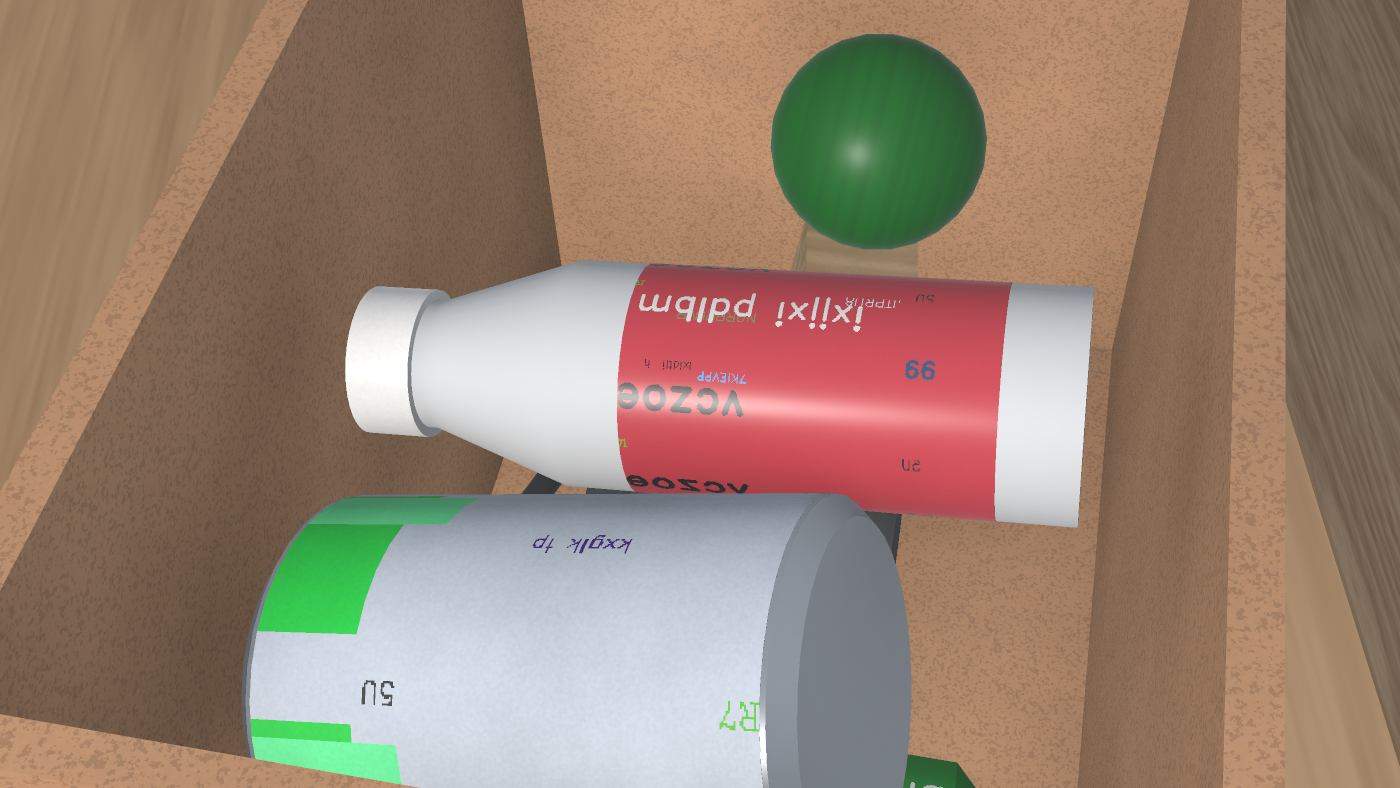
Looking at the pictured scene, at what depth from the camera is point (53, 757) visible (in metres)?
0.254

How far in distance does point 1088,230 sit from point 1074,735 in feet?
0.495

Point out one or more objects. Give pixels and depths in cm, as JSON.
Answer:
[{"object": "bottle", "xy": [748, 383], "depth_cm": 32.2}]

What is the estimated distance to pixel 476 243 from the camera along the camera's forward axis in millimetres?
495

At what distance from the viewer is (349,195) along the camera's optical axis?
39.5 cm

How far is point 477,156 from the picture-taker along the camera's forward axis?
48.5cm

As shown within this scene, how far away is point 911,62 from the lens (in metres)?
0.447

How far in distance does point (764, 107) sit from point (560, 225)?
0.092 m

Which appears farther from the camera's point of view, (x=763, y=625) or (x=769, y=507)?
(x=769, y=507)

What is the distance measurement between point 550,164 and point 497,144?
5.7cm

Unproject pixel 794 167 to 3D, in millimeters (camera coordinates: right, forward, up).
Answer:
(24, 455, 58)

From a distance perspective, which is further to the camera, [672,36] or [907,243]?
[672,36]

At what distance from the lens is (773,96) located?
517 mm

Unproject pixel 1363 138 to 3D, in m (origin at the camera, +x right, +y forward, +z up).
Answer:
(0.644, 1.718, 0.248)

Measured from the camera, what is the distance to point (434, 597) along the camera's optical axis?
316 millimetres

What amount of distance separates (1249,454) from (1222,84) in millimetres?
111

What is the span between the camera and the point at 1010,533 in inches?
20.86

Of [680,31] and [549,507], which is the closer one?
[549,507]
